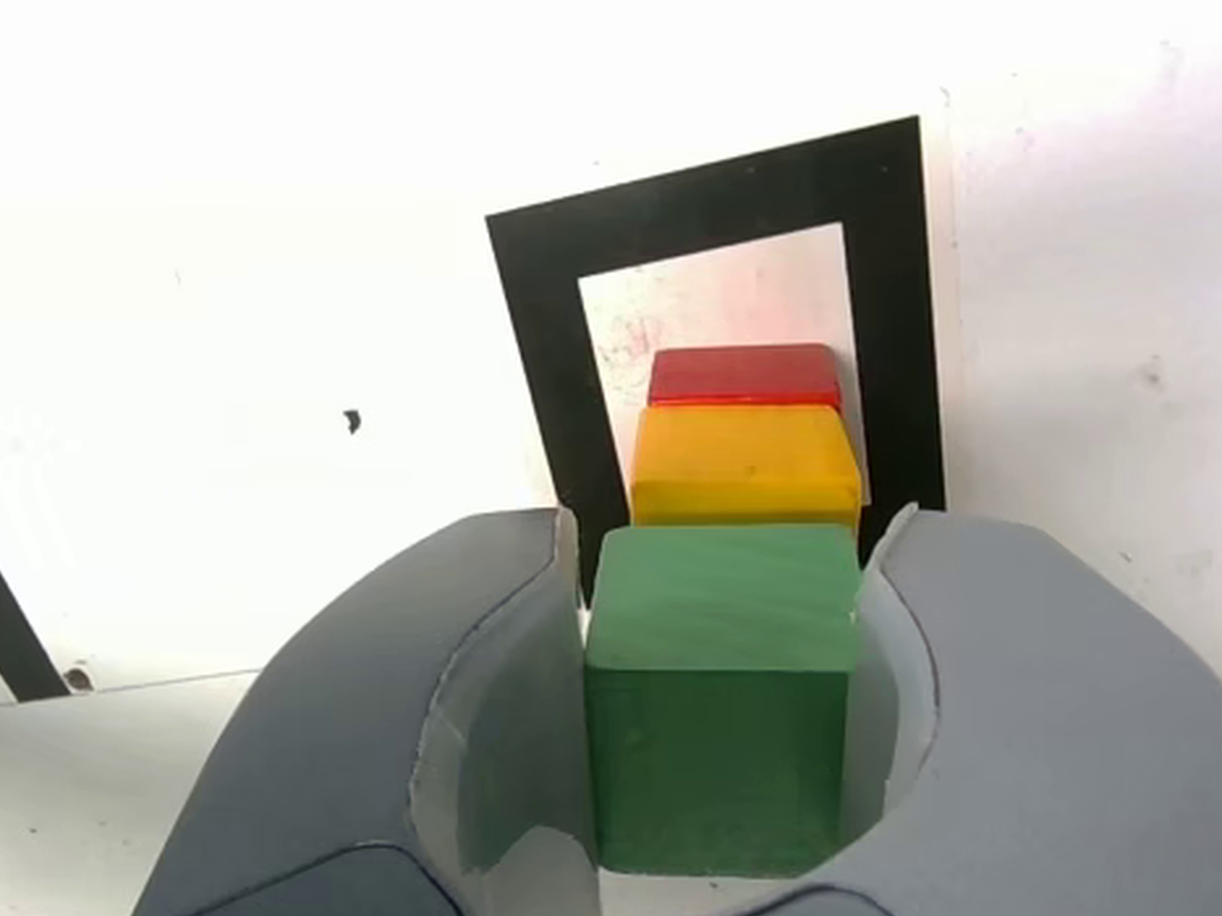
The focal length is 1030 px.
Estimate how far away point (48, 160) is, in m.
0.240
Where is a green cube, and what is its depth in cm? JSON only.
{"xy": [720, 658], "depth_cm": 12.2}
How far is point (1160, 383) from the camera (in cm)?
23.8
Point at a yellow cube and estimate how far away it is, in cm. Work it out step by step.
Position in the image: (715, 467)
Opposite edges: (634, 463), (857, 468)
Apparent size = sqrt((857 - 634)**2 + (468 - 463)**2) = 223 px
Actual size ~ 3.9 cm
Distance from the camera = focal length * actual size / apparent size = 1030 * 3.9 / 223 = 18.0 cm
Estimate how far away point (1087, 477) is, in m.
0.252
